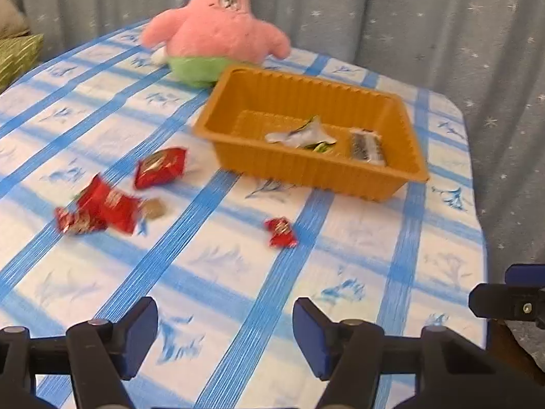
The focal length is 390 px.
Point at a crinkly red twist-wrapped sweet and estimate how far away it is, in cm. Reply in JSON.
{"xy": [159, 167], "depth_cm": 43.5}
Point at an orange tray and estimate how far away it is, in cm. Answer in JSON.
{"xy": [251, 103], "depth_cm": 57.8}
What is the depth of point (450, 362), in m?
0.078
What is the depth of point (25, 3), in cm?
109.7
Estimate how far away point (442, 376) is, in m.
0.066
